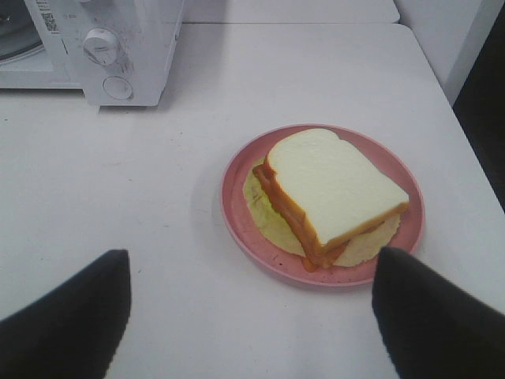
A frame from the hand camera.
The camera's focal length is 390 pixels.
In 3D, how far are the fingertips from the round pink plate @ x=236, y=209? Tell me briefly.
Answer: 11.8 inches from the fingertips.
